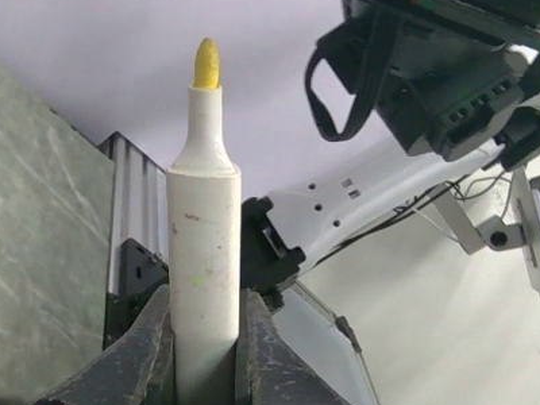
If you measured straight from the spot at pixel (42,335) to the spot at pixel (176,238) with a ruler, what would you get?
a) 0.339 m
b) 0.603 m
a
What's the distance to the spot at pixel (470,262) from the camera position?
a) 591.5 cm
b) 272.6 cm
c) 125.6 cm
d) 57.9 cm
c
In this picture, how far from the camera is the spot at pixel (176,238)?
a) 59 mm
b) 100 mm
b
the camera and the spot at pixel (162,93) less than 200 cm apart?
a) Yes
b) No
a
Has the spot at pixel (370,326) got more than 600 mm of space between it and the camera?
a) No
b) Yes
b
